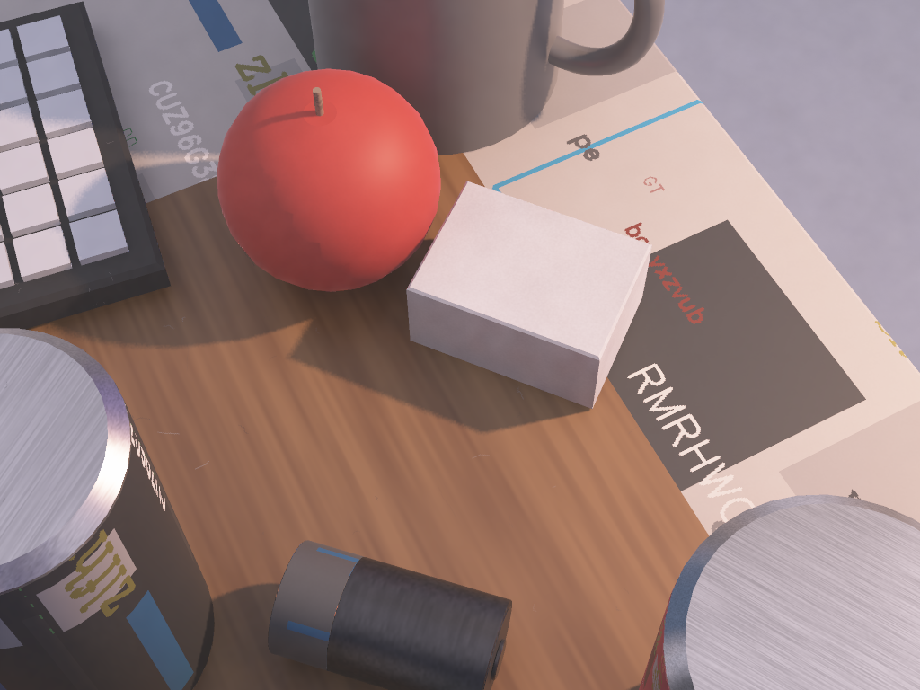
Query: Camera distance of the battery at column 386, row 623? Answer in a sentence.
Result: From where the picture was taken, the battery at column 386, row 623 is about 36.8 centimetres away.
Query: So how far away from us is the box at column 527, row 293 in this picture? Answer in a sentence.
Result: The depth of the box at column 527, row 293 is 42.3 centimetres.
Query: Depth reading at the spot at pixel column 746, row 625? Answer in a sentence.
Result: The image puts the spot at pixel column 746, row 625 at a depth of 28.6 centimetres.
